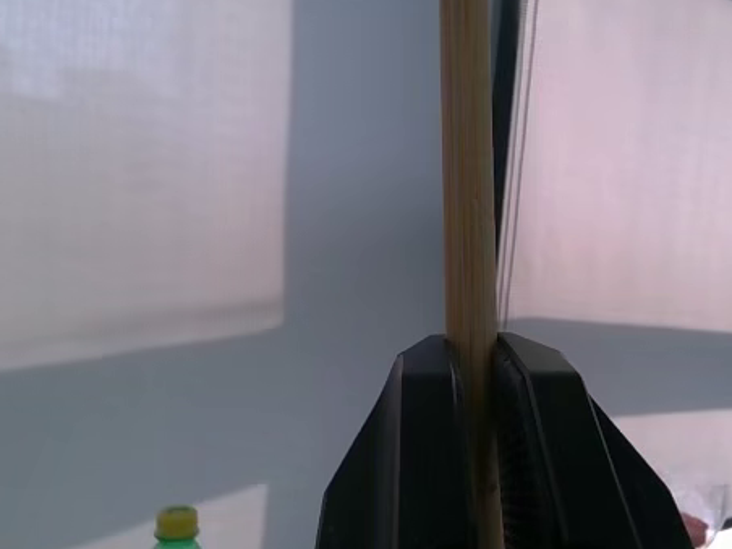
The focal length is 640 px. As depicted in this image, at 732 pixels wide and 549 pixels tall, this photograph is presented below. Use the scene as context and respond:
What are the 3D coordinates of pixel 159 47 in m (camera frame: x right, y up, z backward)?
(-0.213, 0.235, -0.692)

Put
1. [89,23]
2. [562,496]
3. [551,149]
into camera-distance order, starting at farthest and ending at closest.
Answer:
1. [551,149]
2. [89,23]
3. [562,496]

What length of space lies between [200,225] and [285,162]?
0.126 meters

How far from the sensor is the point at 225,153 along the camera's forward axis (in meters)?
0.739

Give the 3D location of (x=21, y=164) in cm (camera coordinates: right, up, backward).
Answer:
(-32.9, 10.5, -64.2)

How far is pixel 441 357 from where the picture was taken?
0.285 ft

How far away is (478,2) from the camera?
0.100 meters

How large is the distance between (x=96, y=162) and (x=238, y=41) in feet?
0.671

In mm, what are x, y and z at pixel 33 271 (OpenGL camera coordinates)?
(-325, 3, -651)

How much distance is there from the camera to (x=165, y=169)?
2.326 ft

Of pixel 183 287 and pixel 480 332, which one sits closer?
pixel 480 332

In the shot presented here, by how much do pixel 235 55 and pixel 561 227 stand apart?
1.709ft

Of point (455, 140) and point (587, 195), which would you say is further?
point (587, 195)

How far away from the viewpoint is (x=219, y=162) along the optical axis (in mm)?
736

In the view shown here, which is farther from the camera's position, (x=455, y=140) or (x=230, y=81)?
(x=230, y=81)

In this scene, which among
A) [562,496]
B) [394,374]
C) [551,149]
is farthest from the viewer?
[551,149]

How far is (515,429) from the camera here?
76mm

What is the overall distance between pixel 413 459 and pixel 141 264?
26.87 inches

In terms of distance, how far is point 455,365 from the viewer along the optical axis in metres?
0.093

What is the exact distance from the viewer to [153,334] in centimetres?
71.2

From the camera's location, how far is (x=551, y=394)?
7.3 centimetres

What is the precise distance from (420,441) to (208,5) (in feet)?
2.402

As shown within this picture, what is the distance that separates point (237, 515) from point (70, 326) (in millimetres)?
295
